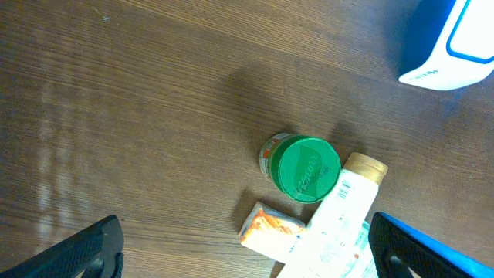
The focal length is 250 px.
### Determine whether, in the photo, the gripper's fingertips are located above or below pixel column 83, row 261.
above

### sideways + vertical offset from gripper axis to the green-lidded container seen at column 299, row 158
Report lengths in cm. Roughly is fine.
5 centimetres right, then 5 centimetres down

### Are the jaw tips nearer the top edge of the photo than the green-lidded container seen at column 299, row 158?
no

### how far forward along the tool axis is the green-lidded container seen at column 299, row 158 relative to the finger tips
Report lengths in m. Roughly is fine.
0.14 metres

